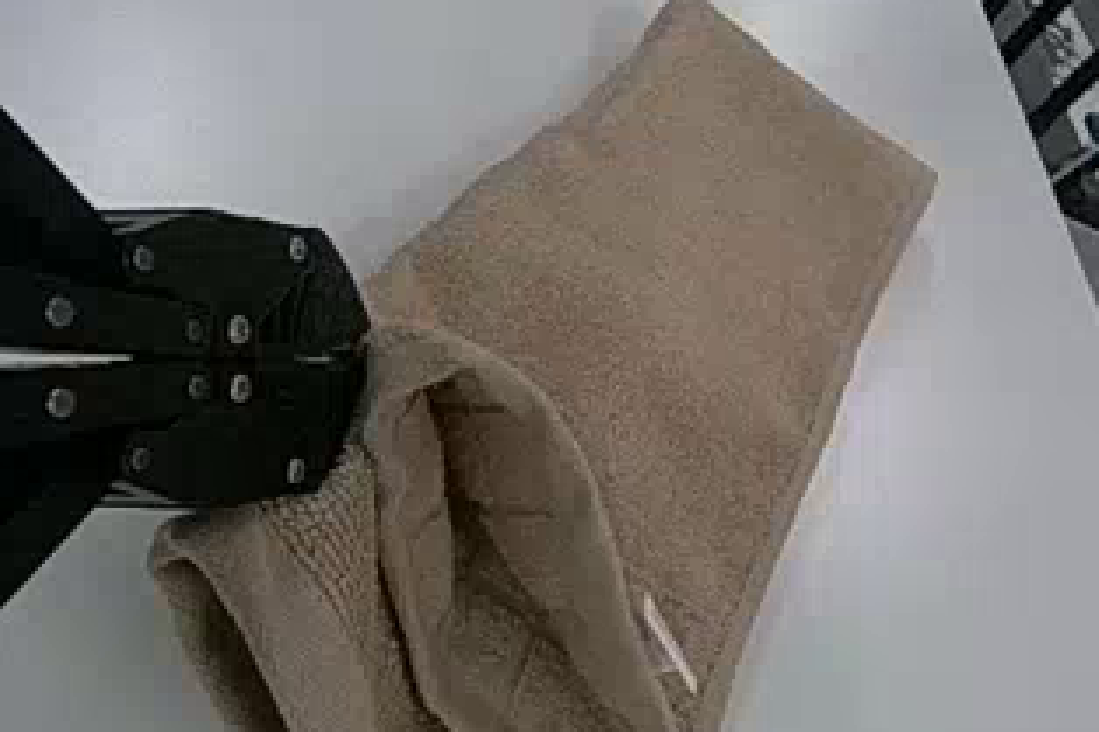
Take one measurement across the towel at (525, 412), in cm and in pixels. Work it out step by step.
Real span ≈ 17.1 cm
Endpoints: (369, 281), (755, 606)
Span in the image = sqrt((755 - 369)^2 + (606 - 281)^2) = 505 px
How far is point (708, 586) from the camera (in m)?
0.25
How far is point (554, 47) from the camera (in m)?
0.39
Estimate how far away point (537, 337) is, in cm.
27.1
